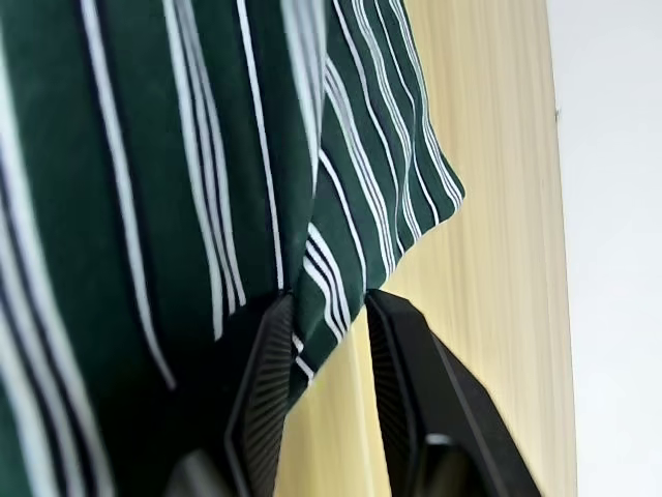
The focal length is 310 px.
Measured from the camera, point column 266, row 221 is 9.2 cm away.
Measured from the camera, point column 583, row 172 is 49.0 cm away.
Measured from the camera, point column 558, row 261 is 46.1 cm away.
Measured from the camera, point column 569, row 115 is 49.7 cm away.
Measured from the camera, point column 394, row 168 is 14.3 cm away.
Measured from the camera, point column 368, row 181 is 12.8 cm away.
